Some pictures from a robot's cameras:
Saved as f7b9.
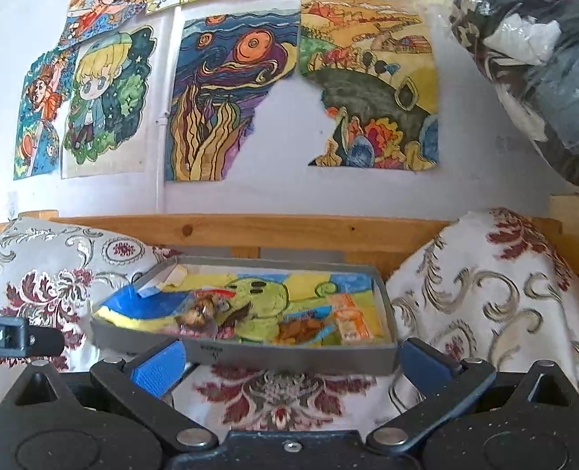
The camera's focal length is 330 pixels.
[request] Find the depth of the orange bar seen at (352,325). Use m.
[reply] 0.337
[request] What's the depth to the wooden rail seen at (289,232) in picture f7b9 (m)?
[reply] 0.548
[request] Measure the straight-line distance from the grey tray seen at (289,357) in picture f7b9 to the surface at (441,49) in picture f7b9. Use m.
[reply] 0.617
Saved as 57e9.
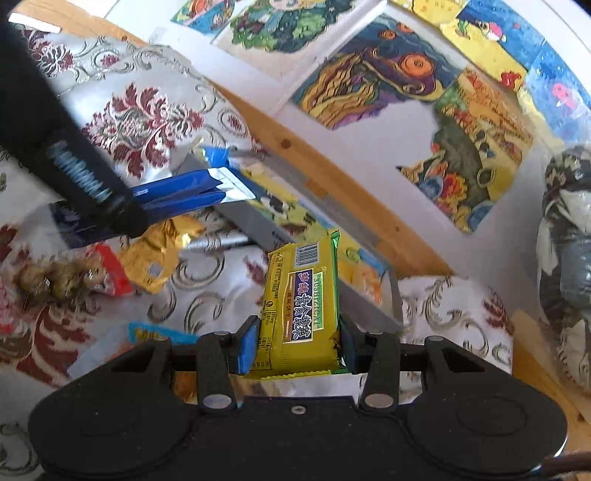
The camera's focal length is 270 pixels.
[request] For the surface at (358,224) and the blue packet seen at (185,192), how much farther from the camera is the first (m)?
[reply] 0.362
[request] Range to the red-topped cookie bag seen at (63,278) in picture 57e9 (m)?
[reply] 0.152
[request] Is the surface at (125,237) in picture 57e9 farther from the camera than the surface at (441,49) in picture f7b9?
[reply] No.
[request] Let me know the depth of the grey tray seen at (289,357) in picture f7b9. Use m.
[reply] 0.305
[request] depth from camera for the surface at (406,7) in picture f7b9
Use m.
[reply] 0.540
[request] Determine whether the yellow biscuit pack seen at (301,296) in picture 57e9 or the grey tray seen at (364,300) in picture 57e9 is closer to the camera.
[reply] yellow biscuit pack
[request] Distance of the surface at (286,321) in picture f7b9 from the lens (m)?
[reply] 0.364
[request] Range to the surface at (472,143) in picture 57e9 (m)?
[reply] 0.513
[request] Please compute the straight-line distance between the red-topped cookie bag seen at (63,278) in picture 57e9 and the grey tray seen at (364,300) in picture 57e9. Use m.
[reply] 0.302
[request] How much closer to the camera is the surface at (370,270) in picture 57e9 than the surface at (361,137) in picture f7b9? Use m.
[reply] 0.166
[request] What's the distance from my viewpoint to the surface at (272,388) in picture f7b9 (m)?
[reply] 0.289
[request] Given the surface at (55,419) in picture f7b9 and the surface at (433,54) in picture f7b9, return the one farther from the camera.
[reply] surface at (433,54) in picture f7b9
